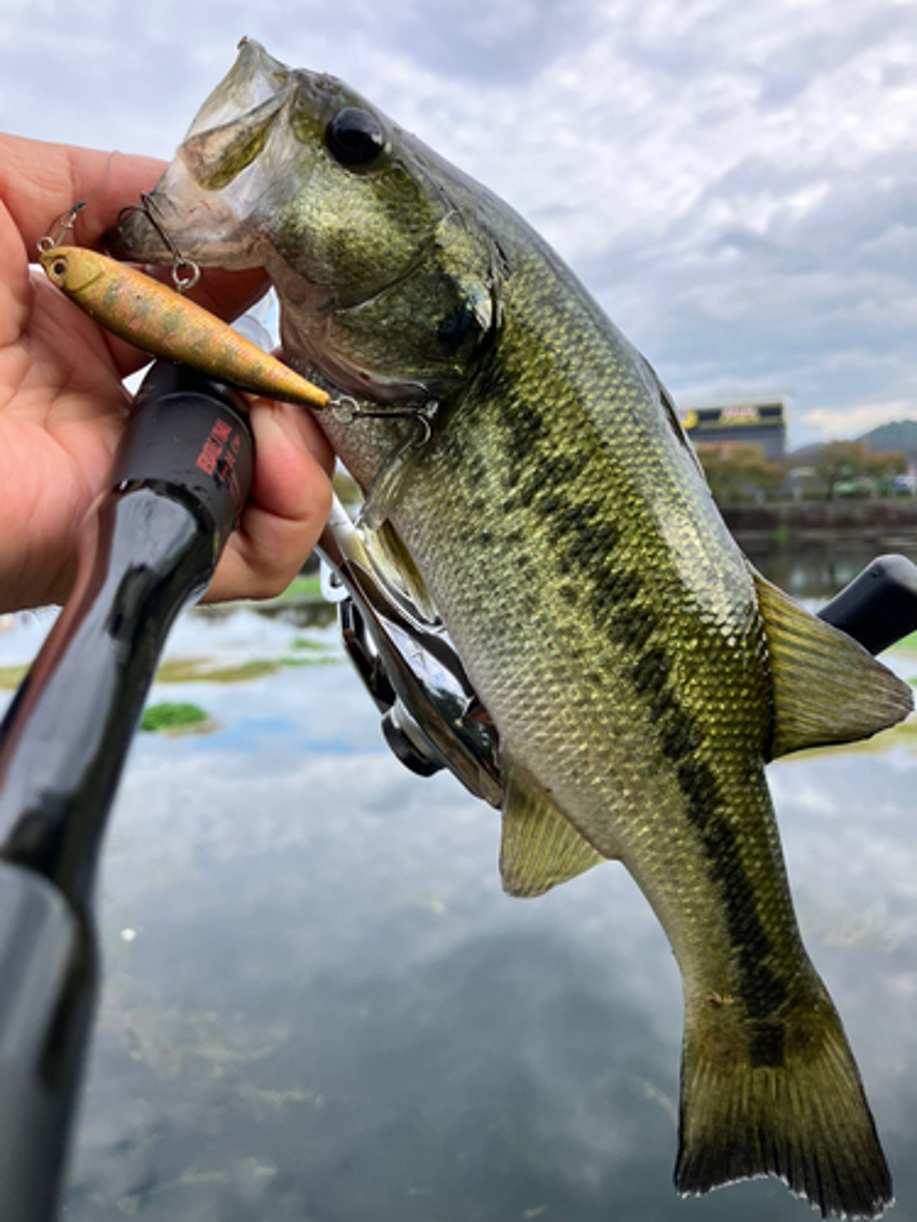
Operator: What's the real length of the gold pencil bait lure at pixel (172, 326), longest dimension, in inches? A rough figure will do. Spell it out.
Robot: Three inches
